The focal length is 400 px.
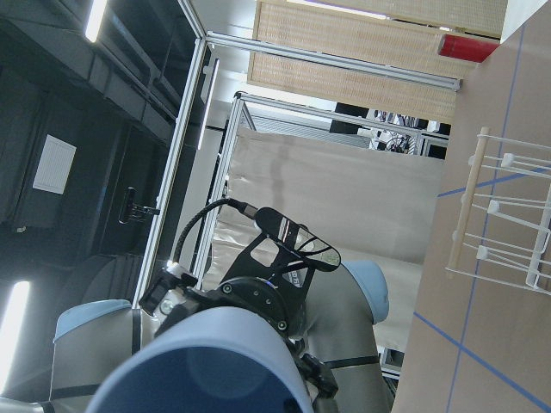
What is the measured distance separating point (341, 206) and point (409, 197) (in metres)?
0.317

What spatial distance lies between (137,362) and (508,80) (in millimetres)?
1116

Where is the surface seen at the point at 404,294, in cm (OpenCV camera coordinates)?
(57.6, 40.2, 178.1)

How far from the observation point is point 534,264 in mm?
707

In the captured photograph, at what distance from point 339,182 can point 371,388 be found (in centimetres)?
154.7

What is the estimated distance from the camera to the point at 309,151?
6.444 feet

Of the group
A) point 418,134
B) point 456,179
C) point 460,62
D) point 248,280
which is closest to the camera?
point 248,280

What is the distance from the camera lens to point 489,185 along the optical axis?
3.188ft

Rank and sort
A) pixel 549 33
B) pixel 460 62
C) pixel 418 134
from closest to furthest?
pixel 549 33
pixel 460 62
pixel 418 134

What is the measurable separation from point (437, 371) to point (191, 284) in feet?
3.167

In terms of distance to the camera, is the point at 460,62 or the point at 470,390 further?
the point at 460,62

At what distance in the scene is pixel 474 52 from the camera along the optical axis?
46.84 inches

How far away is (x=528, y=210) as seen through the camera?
2.547ft

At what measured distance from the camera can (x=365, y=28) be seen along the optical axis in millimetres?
1743

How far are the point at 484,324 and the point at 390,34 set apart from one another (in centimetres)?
133.7

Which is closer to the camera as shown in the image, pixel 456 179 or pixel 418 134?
pixel 456 179

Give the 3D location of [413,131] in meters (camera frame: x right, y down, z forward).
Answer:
(0.669, -0.359, 1.927)

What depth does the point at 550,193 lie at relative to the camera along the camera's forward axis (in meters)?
0.687

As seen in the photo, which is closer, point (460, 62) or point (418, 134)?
point (460, 62)

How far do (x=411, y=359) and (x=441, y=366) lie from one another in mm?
241

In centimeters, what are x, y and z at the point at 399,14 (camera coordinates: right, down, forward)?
(54.2, -83.4, 173.1)

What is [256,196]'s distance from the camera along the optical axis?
1.953m

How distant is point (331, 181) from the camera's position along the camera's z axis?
192.0 cm
